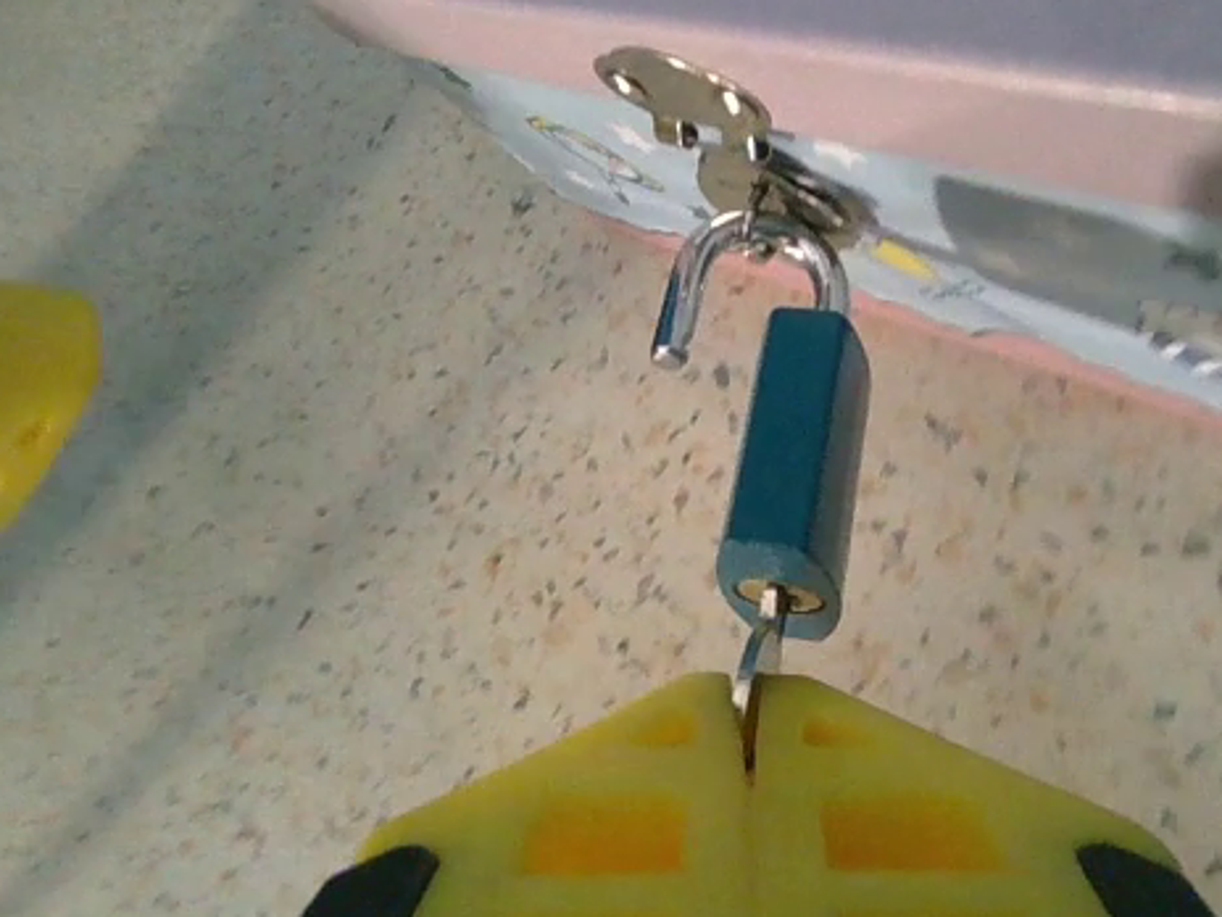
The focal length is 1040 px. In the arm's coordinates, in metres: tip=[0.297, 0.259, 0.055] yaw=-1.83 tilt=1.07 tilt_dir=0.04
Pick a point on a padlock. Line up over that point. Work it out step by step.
Padlock: at (801, 449)
Going straight down, the gripper lands at: (928, 796)
Gap right in the image ≈ 0.011 m, ignoring height (the point only appears left of the landing spot because of the viewpoint)
Gap up in the image ≈ 0.022 m
Image right, in the arm's axes = (cos(yaw), sin(yaw)) = (cos(-1.83), sin(-1.83)) = (-0.256, -0.967)
Image up, in the arm's axes = (-sin(yaw), cos(yaw)) = (0.967, -0.256)
Move = gap right * image right + gap up * image up = 0.011 * (-0.256, -0.967) + 0.022 * (0.967, -0.256) = (0.018, -0.016) m
Target = tip + move = (0.297, 0.259) + (0.018, -0.016) = (0.315, 0.243) m
Distance to move = sqrt(0.018^2 + (-0.016)^2) = 0.024 m
Already lined up (within 0.02 m)? 0.024 >= 0.02, so no
